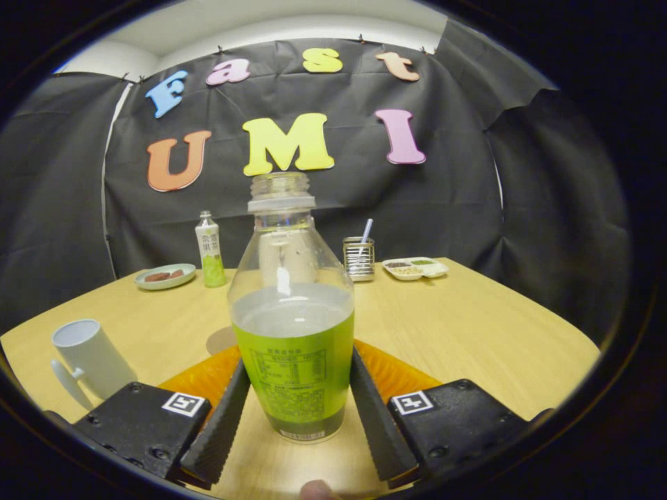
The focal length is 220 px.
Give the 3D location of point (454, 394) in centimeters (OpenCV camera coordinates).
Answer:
(5.6, 6.9, 6.4)

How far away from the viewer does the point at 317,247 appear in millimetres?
110

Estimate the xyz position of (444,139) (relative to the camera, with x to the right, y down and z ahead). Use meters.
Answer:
(0.466, -0.501, 0.710)

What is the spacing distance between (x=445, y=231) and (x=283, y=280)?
0.819 metres

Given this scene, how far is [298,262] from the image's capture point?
0.102 m

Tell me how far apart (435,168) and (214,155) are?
0.851 m

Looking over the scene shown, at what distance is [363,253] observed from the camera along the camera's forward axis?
555mm

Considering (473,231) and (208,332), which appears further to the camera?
(473,231)

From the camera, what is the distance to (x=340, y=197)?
760 mm

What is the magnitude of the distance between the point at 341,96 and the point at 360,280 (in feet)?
2.691

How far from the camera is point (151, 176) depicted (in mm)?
672

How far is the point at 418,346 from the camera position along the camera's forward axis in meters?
0.254

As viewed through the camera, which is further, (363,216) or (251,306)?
(363,216)

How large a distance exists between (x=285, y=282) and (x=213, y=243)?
477 millimetres

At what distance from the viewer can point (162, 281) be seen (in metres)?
0.487

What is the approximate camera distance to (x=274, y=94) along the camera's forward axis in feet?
2.273

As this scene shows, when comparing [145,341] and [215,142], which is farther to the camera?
[215,142]
